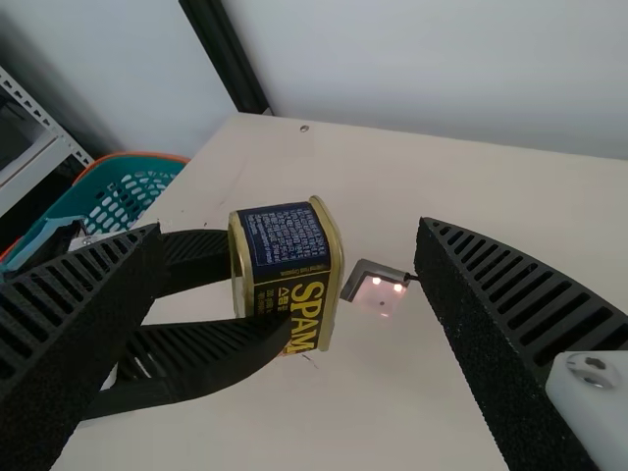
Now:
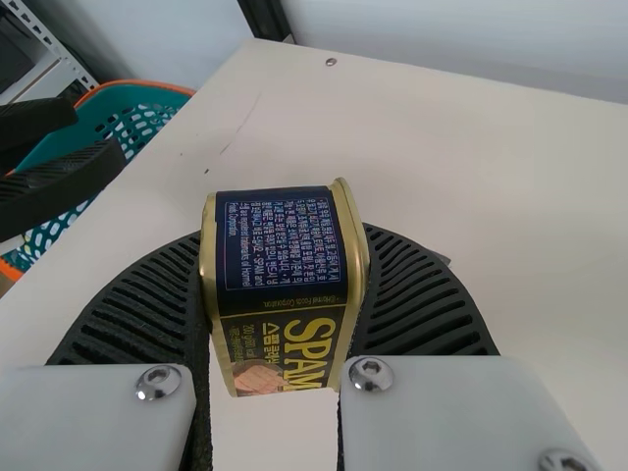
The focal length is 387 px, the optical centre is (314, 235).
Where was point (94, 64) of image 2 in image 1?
[85, 140]
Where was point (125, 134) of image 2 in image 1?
[122, 200]
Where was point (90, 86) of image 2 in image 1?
[84, 160]
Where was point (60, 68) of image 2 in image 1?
[57, 145]
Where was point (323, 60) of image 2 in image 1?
[298, 127]
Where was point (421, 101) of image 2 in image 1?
[381, 155]
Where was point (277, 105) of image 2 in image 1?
[262, 165]
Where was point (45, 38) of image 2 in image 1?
[44, 120]
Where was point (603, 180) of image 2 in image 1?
[523, 205]
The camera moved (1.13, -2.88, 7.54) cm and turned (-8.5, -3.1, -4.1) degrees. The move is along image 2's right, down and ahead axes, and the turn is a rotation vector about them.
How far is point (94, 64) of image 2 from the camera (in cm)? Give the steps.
In image 1: (85, 140)
Lens distortion: small
With the camera's turn undone = (85, 140) rotated by (8.5, 3.1, 4.1) degrees = (111, 64)
Shift in x = 111 - 94 = 17 px
Pixels from centre = 111 - 314 = -203 px
Depth = (focal length · move right - pixels from centre · move ahead) / shift = (387 · 1.13 - (-203) · 7.54) / 17 = (437.31 - (-1530.62)) / 17 = 1967.93 / 17 = 115.8 cm
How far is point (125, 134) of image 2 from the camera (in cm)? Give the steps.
In image 1: (122, 200)
Lens distortion: small
With the camera's turn undone = (122, 200) rotated by (8.5, 3.1, 4.1) degrees = (148, 129)
Shift in x = 148 - 125 = 23 px
Pixels from centre = 148 - 314 = -166 px
Depth = (focal length · move right - pixels from centre · move ahead) / shift = (387 · 1.13 - (-166) · 7.54) / 23 = (437.31 - (-1251.64)) / 23 = 1688.95 / 23 = 73.4 cm
